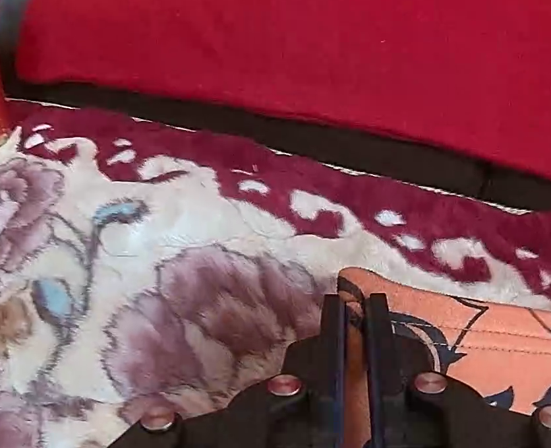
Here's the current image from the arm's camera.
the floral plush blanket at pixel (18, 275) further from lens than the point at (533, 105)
No
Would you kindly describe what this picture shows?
A dark gripper with two narrow fingers is at the edge of a piece of orange patterned fabric, which lies on a cream and maroon floral plush blanket, with a plain red surface beyond it.
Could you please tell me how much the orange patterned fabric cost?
I'm sorry, but I can't tell the price of the fabric from a photo.
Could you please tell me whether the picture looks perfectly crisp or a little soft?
The picture looks a little soft, with fine details slightly blurred.
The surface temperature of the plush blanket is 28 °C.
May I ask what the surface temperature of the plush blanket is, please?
The surface temperature of the plush blanket is 28 °C.
